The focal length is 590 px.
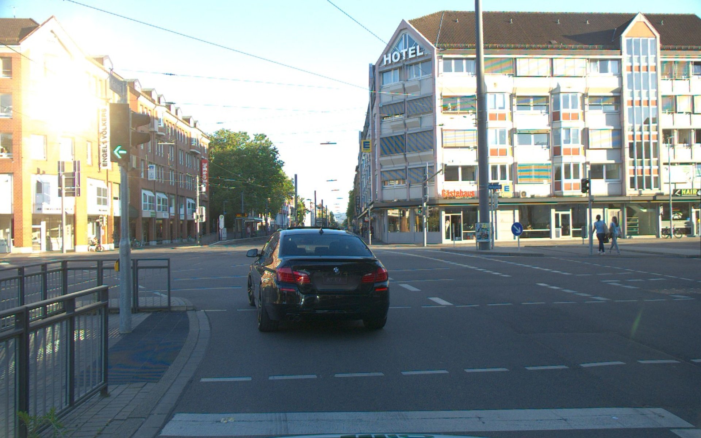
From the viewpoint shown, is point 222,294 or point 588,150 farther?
point 588,150

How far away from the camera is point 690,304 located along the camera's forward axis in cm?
1122

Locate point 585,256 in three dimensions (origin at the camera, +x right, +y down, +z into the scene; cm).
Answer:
(939, 161, 2414)

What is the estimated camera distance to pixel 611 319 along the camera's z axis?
958 centimetres

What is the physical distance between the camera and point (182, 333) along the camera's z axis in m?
8.30

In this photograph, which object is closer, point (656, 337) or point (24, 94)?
point (656, 337)

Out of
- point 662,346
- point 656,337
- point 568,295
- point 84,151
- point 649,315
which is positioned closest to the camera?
point 662,346

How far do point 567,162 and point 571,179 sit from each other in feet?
5.81

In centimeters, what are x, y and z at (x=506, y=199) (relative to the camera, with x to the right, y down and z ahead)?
(1324, -133, 5183)

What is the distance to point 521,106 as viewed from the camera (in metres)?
59.2

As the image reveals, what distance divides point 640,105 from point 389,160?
23.3 metres

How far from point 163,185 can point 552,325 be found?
73962 millimetres

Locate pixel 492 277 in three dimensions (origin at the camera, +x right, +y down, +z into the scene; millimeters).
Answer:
(3910, 1690, 16874)

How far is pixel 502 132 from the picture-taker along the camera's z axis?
183 feet

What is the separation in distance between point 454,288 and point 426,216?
129ft

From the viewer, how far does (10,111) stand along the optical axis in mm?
55750

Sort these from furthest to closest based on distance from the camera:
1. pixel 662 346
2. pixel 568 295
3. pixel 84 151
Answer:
pixel 84 151 → pixel 568 295 → pixel 662 346

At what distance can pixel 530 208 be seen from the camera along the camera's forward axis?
5867cm

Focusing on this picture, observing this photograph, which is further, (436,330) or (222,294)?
(222,294)

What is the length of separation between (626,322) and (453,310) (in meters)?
2.82

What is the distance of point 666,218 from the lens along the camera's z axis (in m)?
59.1

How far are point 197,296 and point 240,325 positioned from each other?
4.37 metres

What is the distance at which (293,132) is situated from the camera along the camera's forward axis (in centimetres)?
2793
